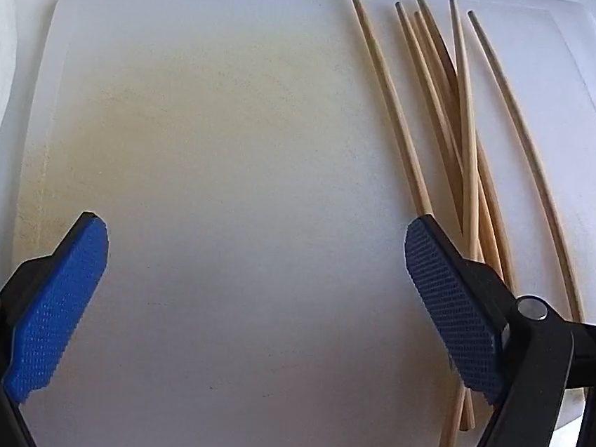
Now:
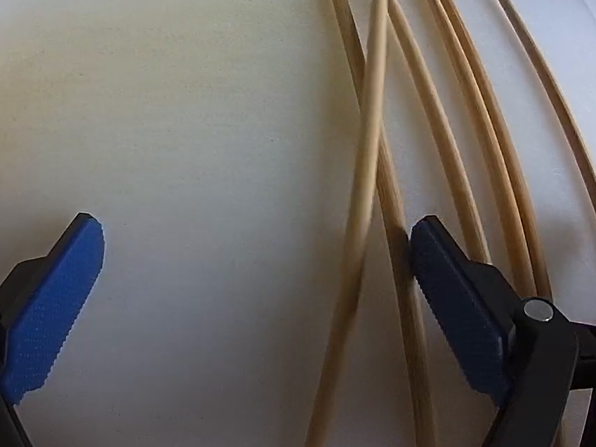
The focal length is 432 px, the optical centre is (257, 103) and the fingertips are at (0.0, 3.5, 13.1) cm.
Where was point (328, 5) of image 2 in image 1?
[366, 53]
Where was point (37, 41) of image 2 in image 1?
[121, 81]
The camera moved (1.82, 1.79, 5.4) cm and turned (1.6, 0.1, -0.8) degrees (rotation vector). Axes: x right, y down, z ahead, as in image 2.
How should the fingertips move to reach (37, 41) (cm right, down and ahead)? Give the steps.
Same point in image 1: (121, 81)
Lens distortion: too large to triangulate
Estimated depth ≈ 15.4 cm
Right of the camera ≈ -8.7 cm
Down from the camera ≈ -2.4 cm
From the fingertips = (right, down, depth) − fingertips = (-8.7, -2.4, 15.4) − (0.0, 3.5, 13.1) = (-8.7, -5.9, 2.3) cm
Between the fingers? no
